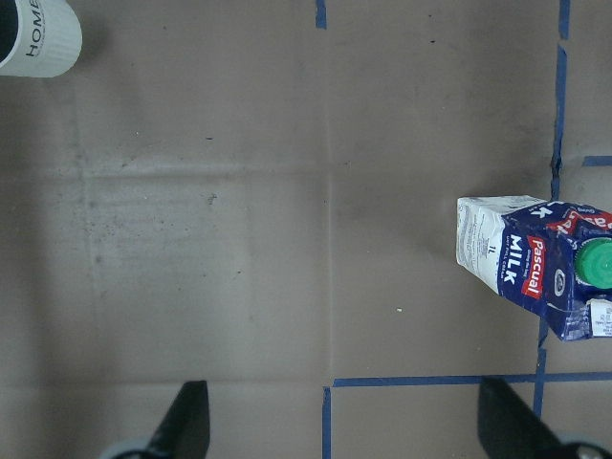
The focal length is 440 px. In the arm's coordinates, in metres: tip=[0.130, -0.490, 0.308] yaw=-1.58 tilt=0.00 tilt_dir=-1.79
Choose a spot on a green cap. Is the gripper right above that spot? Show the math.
Green cap: at (594, 257)
Spot straight below the gripper: (321, 255)
Offset right in the picture ≈ 0.165 m
Offset up in the picture ≈ 0.025 m
Picture right, in the arm's axes = (cos(yaw), sin(yaw)) = (cos(-1.58), sin(-1.58)) = (-0.009, -1.000)
Picture up, in the arm's axes = (-sin(yaw), cos(yaw)) = (1.000, -0.009)
Move = offset right · picture right + offset up · picture up = 0.165 · (-0.009, -1.000) + 0.025 · (1.000, -0.009) = (0.024, -0.165) m
Goal = tip + move = (0.130, -0.490) + (0.024, -0.165) = (0.154, -0.655) m
Distance to move = √(0.024² + (-0.165)²) = 0.167 m
Lined up (within 0.02 m)? 0.167 ≥ 0.02, so no
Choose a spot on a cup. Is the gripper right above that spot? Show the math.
Cup: at (41, 38)
Spot straight below the gripper: (321, 255)
Offset right in the picture ≈ -0.225 m
Offset up in the picture ≈ 0.199 m
Picture right, in the arm's axes = (cos(yaw), sin(yaw)) = (cos(-1.58), sin(-1.58)) = (-0.009, -1.000)
Picture up, in the arm's axes = (-sin(yaw), cos(yaw)) = (1.000, -0.009)
Move = offset right · picture right + offset up · picture up = -0.225 · (-0.009, -1.000) + 0.199 · (1.000, -0.009) = (0.201, 0.223) m
Goal = tip + move = (0.130, -0.490) + (0.201, 0.223) = (0.331, -0.267) m
Distance to move = √(0.201² + 0.223²) = 0.300 m
Lined up (within 0.02 m)? 0.300 ≥ 0.02, so no
